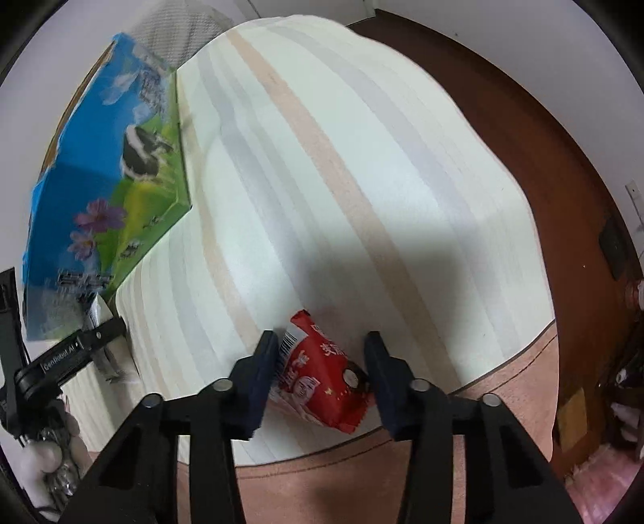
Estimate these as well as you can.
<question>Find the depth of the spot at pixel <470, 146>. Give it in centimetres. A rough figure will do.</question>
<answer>Estimated at 10 cm.</answer>
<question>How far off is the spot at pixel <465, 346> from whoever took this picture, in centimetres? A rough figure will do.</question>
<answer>Looks like 10 cm.</answer>
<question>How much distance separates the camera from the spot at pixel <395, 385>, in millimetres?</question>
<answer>Approximately 77 mm.</answer>
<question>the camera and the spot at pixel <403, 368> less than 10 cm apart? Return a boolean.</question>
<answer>true</answer>
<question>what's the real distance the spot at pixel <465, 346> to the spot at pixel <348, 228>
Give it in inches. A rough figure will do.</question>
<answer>They're about 3 in apart.</answer>
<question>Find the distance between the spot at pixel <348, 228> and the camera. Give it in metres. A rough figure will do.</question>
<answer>Approximately 0.12 m.</answer>
